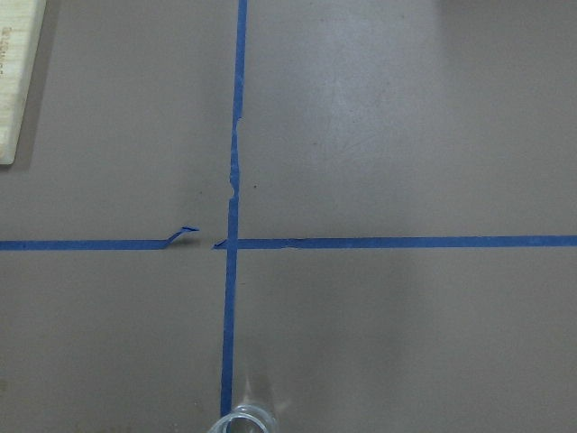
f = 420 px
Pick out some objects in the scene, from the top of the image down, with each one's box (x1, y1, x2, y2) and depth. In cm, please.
- blue tape: [220, 0, 248, 416]; 40.1 cm
- white wooden board: [0, 0, 46, 164]; 45.8 cm
- blue tape: [0, 226, 198, 251]; 41.3 cm
- blue tape: [214, 235, 577, 250]; 38.3 cm

